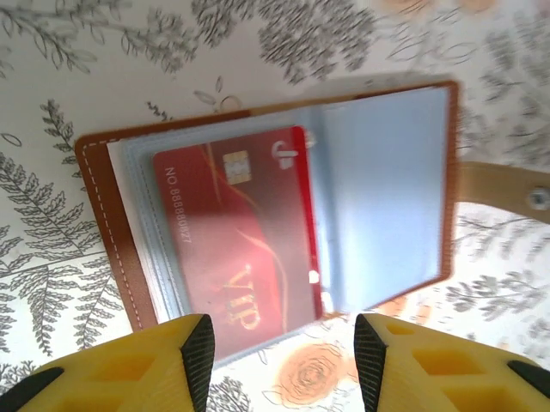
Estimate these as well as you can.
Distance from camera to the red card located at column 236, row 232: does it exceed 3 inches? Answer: Yep.
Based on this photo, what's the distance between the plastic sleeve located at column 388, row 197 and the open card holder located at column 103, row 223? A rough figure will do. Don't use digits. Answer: Four inches.
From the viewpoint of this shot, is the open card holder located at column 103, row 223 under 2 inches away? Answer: Nope.
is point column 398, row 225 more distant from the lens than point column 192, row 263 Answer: Yep.
